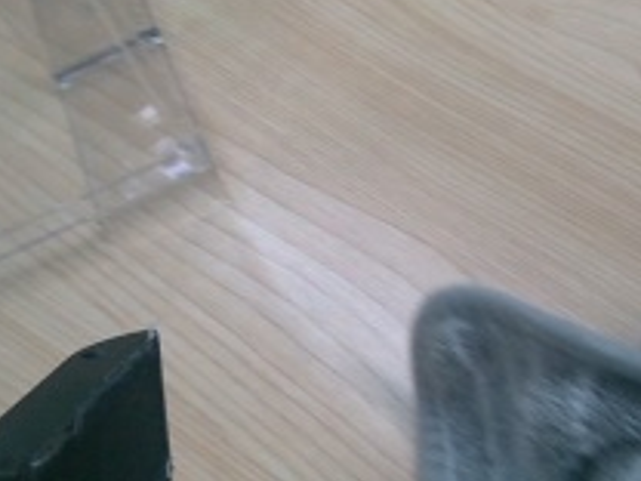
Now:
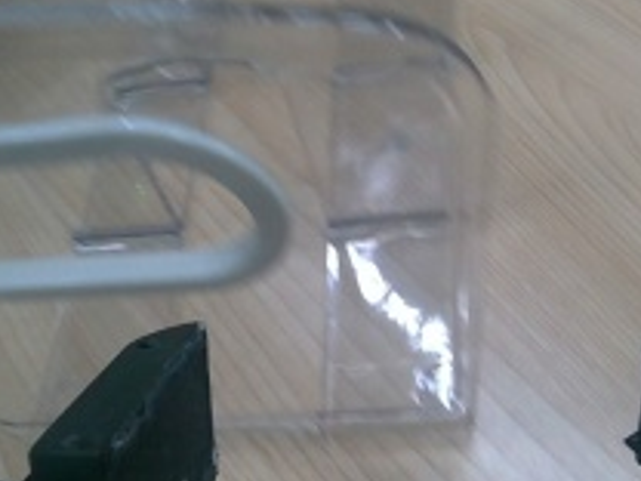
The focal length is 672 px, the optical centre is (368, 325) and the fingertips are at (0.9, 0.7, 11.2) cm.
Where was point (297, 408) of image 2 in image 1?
[57, 204]
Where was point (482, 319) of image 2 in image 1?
[205, 110]
